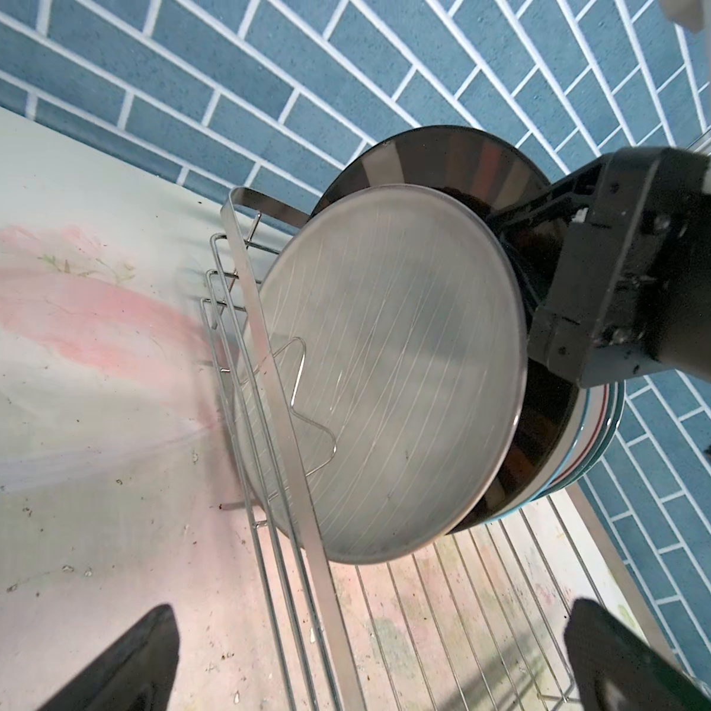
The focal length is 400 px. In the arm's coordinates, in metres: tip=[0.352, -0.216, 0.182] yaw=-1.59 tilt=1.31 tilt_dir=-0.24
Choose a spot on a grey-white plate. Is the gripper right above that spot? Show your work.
Grey-white plate: at (390, 369)
Going straight down, the gripper lands: below the picture
Gap right in the picture ≈ 0.047 m
Gap up in the picture ≈ 0.140 m
Picture right, in the arm's axes = (cos(yaw), sin(yaw)) = (cos(-1.59), sin(-1.59)) = (-0.019, -1.000)
Picture up, in the arm's axes = (-sin(yaw), cos(yaw)) = (1.000, -0.019)
Move = gap right * picture right + gap up * picture up = 0.047 * (-0.019, -1.000) + 0.140 * (1.000, -0.019) = (0.139, -0.050) m
New position = tip + move = (0.352, -0.216) + (0.139, -0.050) = (0.491, -0.266) m
Distance to move = sqrt(0.139^2 + (-0.050)^2) = 0.148 m
Lined up (within 0.02 m)? 0.148 >= 0.02, so no
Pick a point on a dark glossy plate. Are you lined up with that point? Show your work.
Dark glossy plate: at (439, 160)
Going straight down, the gripper lands: below the picture
Gap right in the picture ≈ 0.012 m
Gap up in the picture ≈ 0.202 m
Picture right, in the arm's axes = (cos(yaw), sin(yaw)) = (cos(-1.59), sin(-1.59)) = (-0.019, -1.000)
Picture up, in the arm's axes = (-sin(yaw), cos(yaw)) = (1.000, -0.019)
Move = gap right * picture right + gap up * picture up = 0.012 * (-0.019, -1.000) + 0.202 * (1.000, -0.019) = (0.202, -0.016) m
New position = tip + move = (0.352, -0.216) + (0.202, -0.016) = (0.554, -0.232) m
Distance to move = sqrt(0.202^2 + (-0.016)^2) = 0.203 m
Lined up (within 0.02 m)? 0.203 >= 0.02, so no
